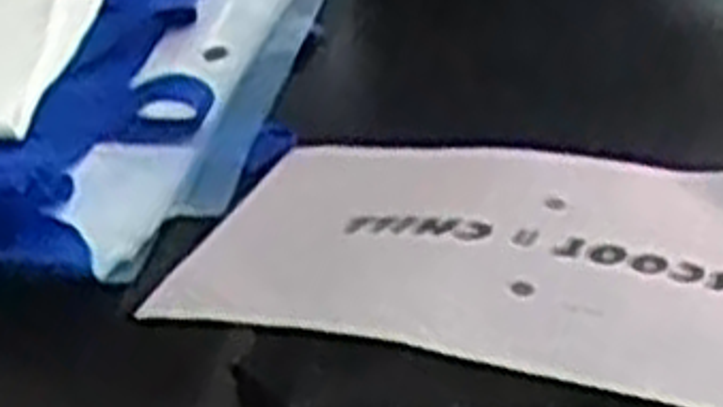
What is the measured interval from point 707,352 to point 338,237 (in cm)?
19.5

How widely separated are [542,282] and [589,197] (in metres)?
0.086

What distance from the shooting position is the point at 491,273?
0.705m

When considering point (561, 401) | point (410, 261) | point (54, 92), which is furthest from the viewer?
point (54, 92)

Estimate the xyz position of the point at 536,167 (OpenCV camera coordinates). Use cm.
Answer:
(9.1, -1.9, 79.0)

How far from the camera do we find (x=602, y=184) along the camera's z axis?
0.773m

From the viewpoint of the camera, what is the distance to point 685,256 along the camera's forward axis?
721 mm

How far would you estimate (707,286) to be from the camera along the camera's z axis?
70.2 cm

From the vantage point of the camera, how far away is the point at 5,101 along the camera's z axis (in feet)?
2.802

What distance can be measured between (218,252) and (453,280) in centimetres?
10.9

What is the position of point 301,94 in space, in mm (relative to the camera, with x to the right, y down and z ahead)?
(-60, -110, 1568)

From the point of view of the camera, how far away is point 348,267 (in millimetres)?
719

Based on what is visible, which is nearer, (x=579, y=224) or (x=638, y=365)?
(x=638, y=365)

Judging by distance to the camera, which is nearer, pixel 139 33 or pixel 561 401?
pixel 561 401

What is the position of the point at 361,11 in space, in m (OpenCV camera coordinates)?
(0.001, -0.187, 1.497)

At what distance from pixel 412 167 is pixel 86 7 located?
28.7 centimetres

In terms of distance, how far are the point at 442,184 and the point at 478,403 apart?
0.164 m

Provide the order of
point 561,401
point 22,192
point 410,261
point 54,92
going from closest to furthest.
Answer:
point 561,401 → point 410,261 → point 22,192 → point 54,92

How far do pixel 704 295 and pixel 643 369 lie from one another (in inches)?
2.81

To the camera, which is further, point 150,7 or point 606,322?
point 150,7

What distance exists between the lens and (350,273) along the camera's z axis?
716 millimetres

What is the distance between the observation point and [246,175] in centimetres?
84.2

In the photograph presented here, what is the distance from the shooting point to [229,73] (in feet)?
2.944
